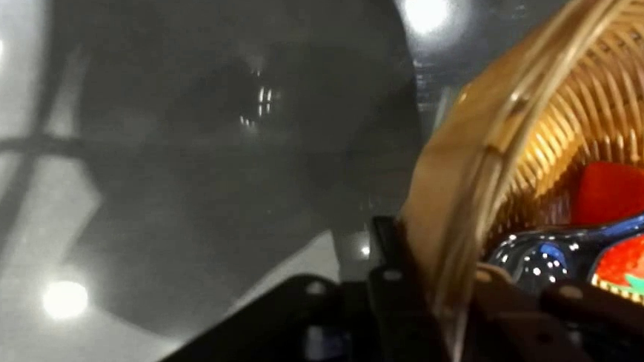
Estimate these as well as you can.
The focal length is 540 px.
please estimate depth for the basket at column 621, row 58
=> 18.2 centimeters
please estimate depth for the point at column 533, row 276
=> 18.4 centimeters
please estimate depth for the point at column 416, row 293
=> 11.9 centimeters
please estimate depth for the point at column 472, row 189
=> 11.4 centimeters
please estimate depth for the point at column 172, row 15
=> 20.0 centimeters
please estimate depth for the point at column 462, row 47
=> 25.8 centimeters
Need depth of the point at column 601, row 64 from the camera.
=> 18.5 centimeters
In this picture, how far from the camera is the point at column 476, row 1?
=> 25.1 centimeters
